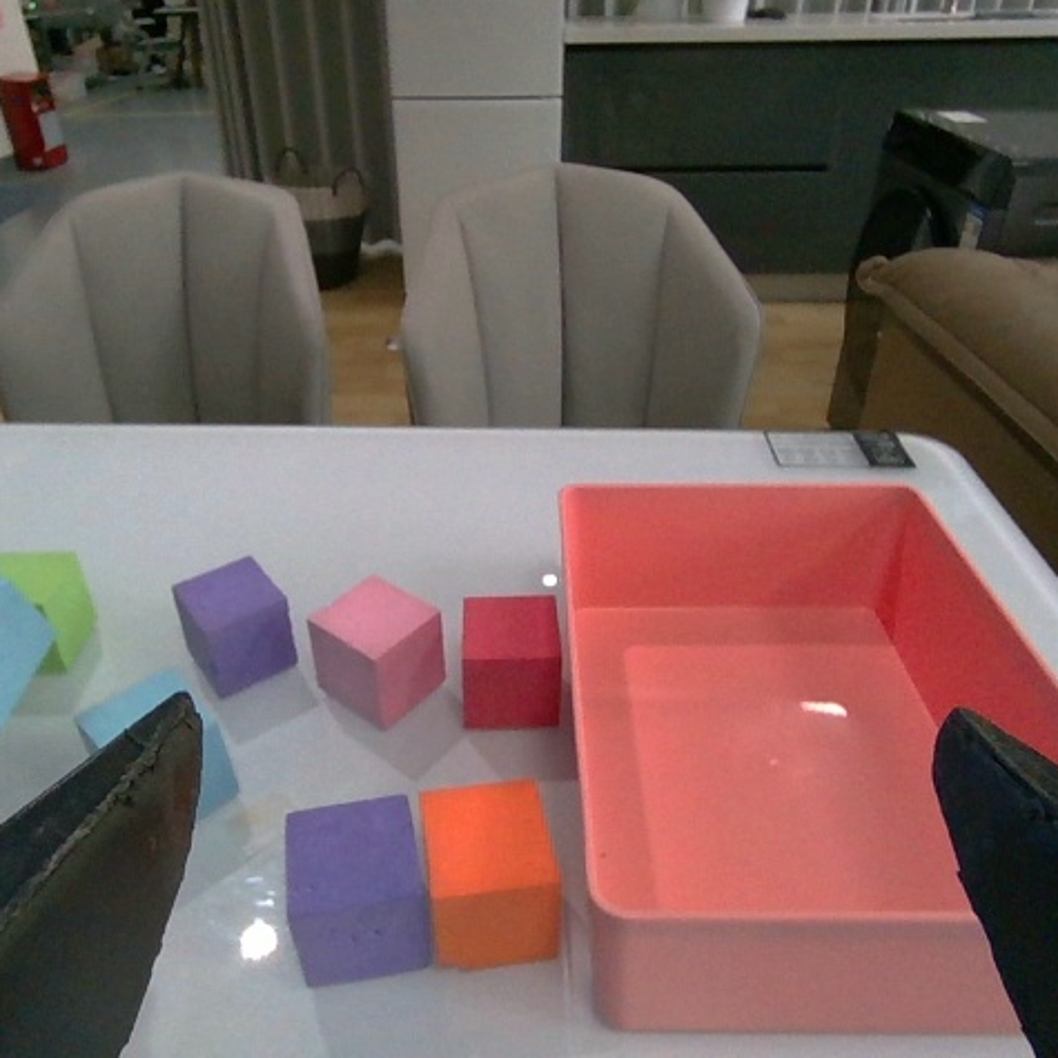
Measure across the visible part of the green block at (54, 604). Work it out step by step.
Real size ≈ 7.5 cm
Edge pixels: (32, 554), (77, 653)
Size in the image = √((77 - 32)² + (653 - 554)²) = 109 px
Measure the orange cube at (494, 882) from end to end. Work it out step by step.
Real size ≈ 8.5 cm
Edge pixels: (484, 784), (503, 963)
Size in the image = √((503 - 484)² + (963 - 784)²) = 180 px
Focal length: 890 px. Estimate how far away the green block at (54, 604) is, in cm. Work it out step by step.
Distance from the camera = focal length · real size / size in the image = 890 · 7.5 / 109 = 61.2 cm
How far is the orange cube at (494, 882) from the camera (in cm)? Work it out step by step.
Distance from the camera = focal length · real size / size in the image = 890 · 8.5 / 180 = 42.0 cm
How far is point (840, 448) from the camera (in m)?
0.886
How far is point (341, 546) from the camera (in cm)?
74.4
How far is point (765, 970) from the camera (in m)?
0.369
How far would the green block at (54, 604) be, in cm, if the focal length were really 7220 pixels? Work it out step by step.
Distance from the camera = focal length · real size / size in the image = 7220 · 7.5 / 109 = 496.8 cm
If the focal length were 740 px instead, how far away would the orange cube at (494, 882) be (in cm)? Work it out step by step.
Distance from the camera = focal length · real size / size in the image = 740 · 8.5 / 180 = 34.9 cm
